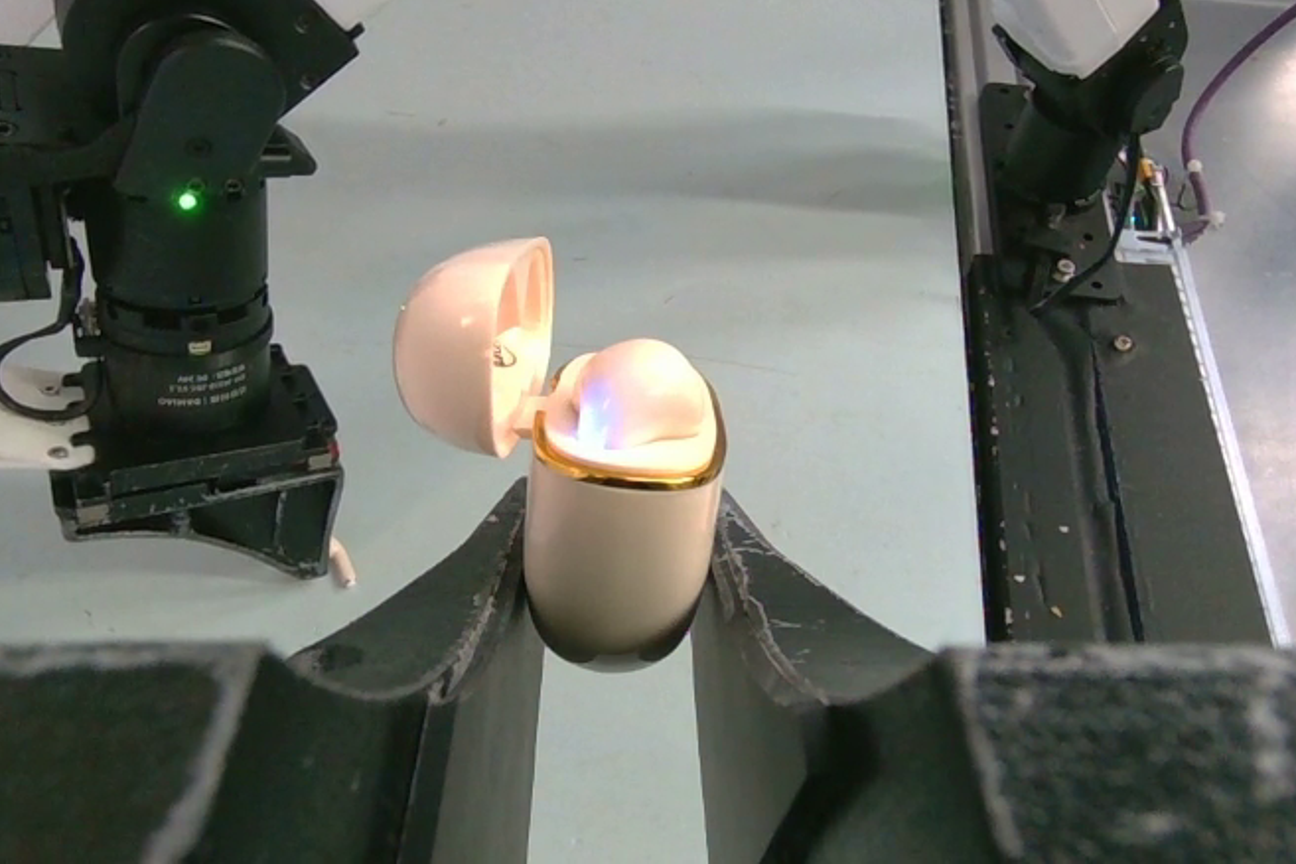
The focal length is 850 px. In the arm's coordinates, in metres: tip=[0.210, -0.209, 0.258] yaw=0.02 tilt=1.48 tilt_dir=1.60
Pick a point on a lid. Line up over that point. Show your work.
Lid: pixel (472, 326)
Where the gripper would land: (645, 781)
Error right in the image ≈ -0.013 m
Error up in the image ≈ -0.013 m (measured parallel to the ground, though from here the point appears above the landing spot)
Image right, in the arm's axes = (cos(yaw), sin(yaw)) = (cos(0.02), sin(0.02)) = (1.000, 0.020)
Image up, in the arm's axes = (-sin(yaw), cos(yaw)) = (-0.020, 1.000)
Move = error right × image right + error up × image up = -0.013 × (1.000, 0.020) + (-0.013) × (-0.020, 1.000) = (-0.013, -0.013) m
New position = tip + move = (0.210, -0.209) + (-0.013, -0.013) = (0.197, -0.222) m
Length of the move = √((-0.013)² + (-0.013)²) = 0.018 m
Lined up to begin with (within 0.02 m)? 0.018 < 0.02, so yes
